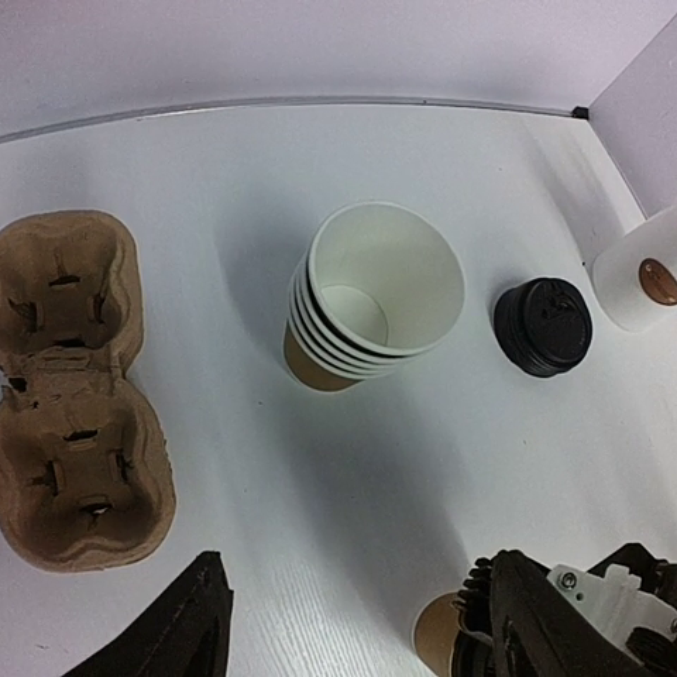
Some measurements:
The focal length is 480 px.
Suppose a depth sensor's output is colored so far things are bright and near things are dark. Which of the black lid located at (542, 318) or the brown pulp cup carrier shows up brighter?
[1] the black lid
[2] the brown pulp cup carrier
1
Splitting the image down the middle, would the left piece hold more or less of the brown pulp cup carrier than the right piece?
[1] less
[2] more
2
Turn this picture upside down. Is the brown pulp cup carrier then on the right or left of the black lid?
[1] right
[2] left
1
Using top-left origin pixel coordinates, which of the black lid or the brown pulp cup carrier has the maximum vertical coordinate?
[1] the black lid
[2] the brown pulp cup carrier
2
